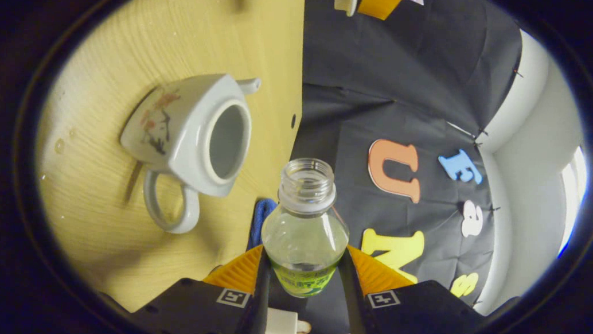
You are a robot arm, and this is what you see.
> Which has the lower depth value, point <366, 105> or point <458, 233>?
(A) point <458, 233>
(B) point <366, 105>
(A) point <458, 233>
> Which is nearer to us in this shot, point <323, 93> or point <329, 268>?
(A) point <329, 268>
(B) point <323, 93>
(A) point <329, 268>
> Compute the depth of point <354, 155> in camera coordinates.
(A) 835 millimeters
(B) 1486 millimeters
(A) 835 millimeters
> what depth is point <460, 196> at
(A) 1926 millimeters
(B) 783 millimeters
(C) 1228 millimeters
(D) 3023 millimeters
(B) 783 millimeters
> What depth does the camera see point <414, 89> at?
(A) 451 millimeters
(B) 924 millimeters
(B) 924 millimeters
> How far is point <460, 196> from point <414, 89>?
(A) 589 millimeters
(B) 846 millimeters
(C) 410 millimeters
(D) 1216 millimeters
(B) 846 millimeters
> Distance of point <458, 233> relative to point <329, 268>?
(A) 575 millimeters
(B) 1085 millimeters
(B) 1085 millimeters
